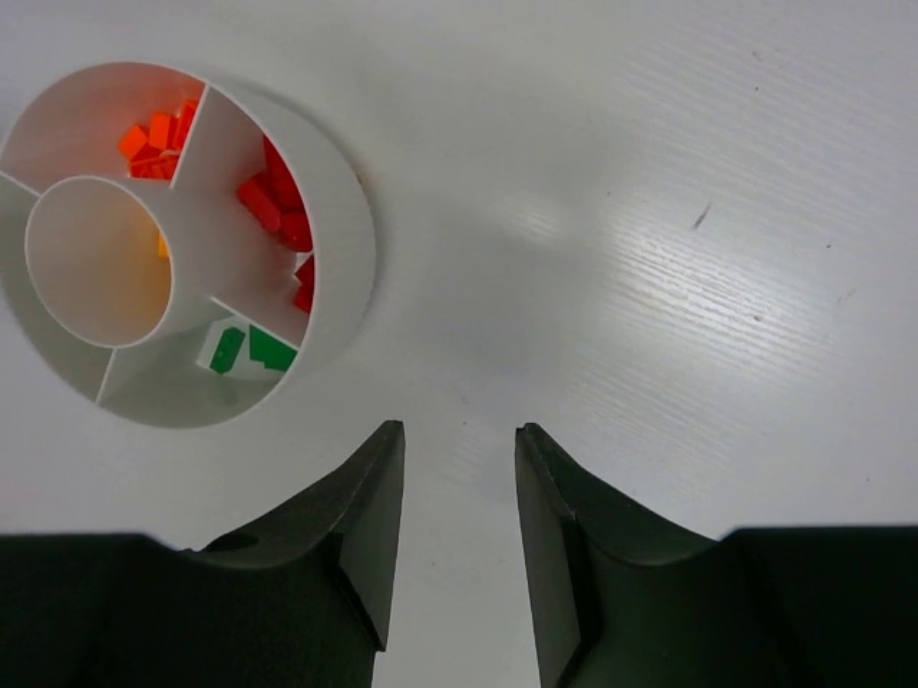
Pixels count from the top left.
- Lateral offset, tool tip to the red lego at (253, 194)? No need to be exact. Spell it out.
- Ninety-one millimetres to the left.
